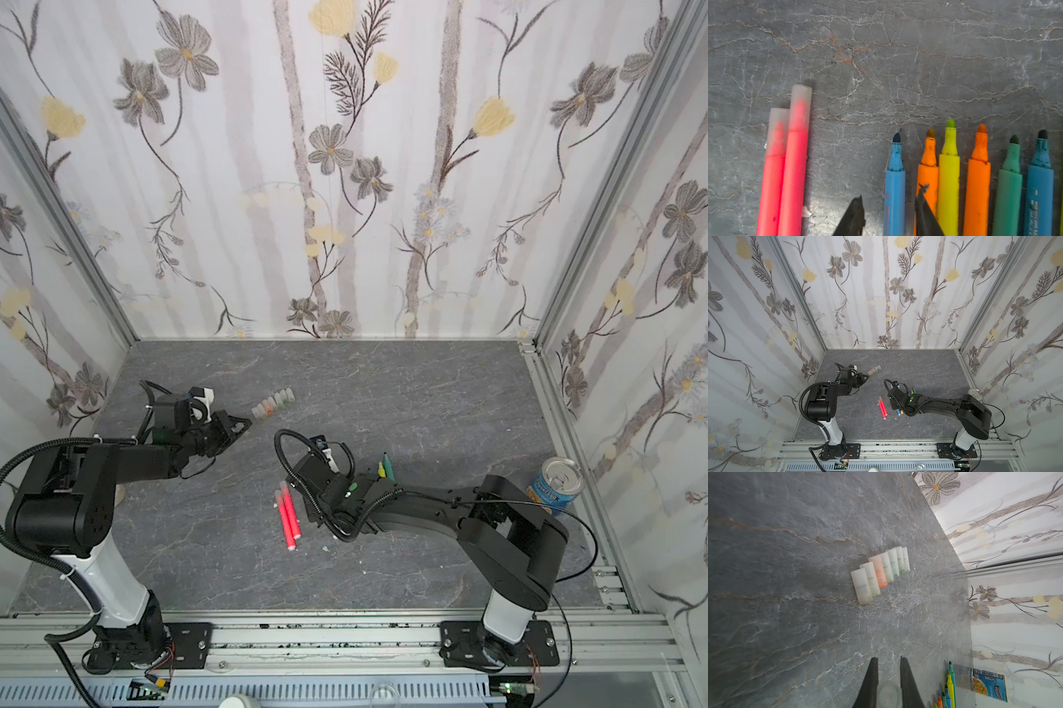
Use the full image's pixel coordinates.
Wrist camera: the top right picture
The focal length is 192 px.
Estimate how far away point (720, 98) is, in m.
0.170
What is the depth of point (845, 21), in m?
0.177
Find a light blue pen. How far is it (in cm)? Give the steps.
Position in the image: (894, 218)
Opposite edges: (884, 204), (905, 204)
Apparent size = 905 - 884 = 21 px
Physical size: about 1.5 cm
Distance = focal length * physical size / apparent size = 192 * 1.5 / 21 = 13.7 cm
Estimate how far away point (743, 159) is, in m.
0.160
